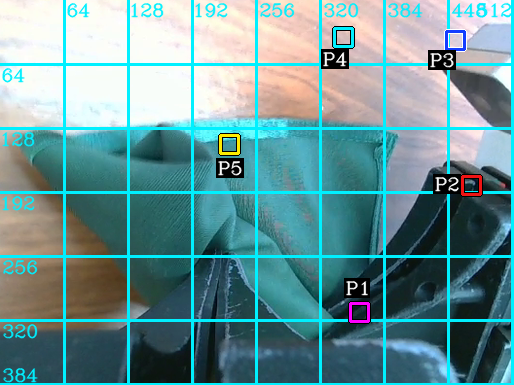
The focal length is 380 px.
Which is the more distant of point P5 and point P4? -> Point P4.
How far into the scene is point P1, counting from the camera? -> ~17.0 cm.
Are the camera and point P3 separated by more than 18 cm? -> Yes.
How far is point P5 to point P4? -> ~8.8 cm.
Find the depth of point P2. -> ~16.3 cm.
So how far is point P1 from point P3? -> ~19.3 cm.
